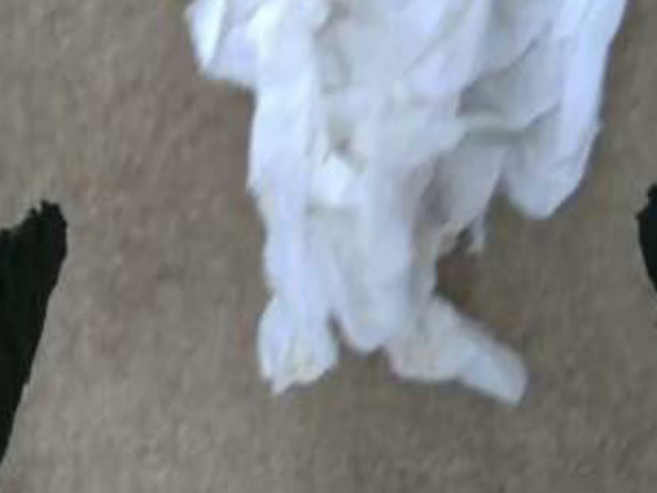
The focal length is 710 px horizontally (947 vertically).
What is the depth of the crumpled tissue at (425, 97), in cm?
14.2
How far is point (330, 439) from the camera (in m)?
0.171
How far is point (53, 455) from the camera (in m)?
0.190
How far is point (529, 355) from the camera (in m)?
0.158
